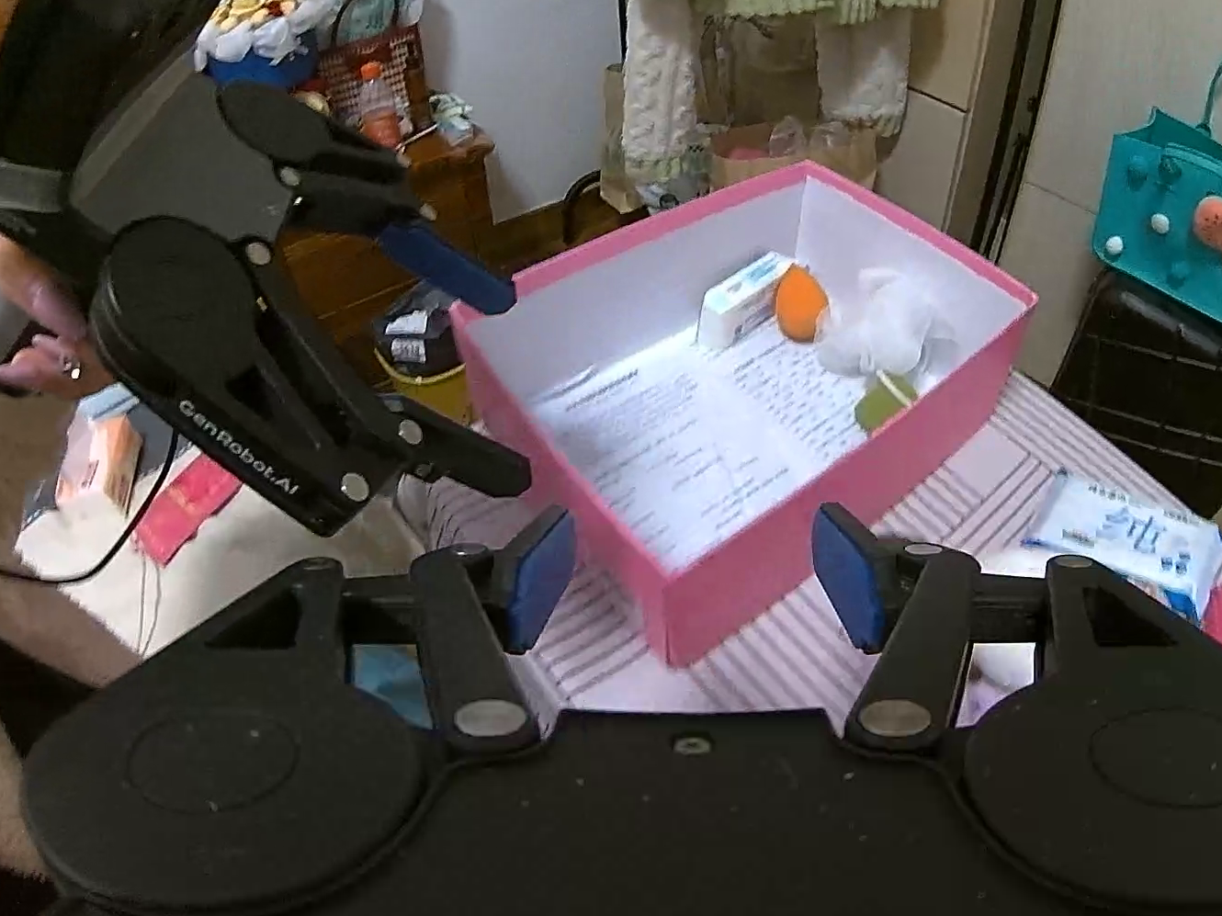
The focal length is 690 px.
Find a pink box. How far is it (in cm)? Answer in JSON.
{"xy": [596, 304], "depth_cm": 42.8}
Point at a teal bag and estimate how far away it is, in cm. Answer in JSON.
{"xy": [1208, 225], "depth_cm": 64.8}
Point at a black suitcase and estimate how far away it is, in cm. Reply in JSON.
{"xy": [1193, 399], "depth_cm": 75.5}
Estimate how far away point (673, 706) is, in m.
0.307
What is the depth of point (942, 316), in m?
0.436
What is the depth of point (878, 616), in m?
0.097
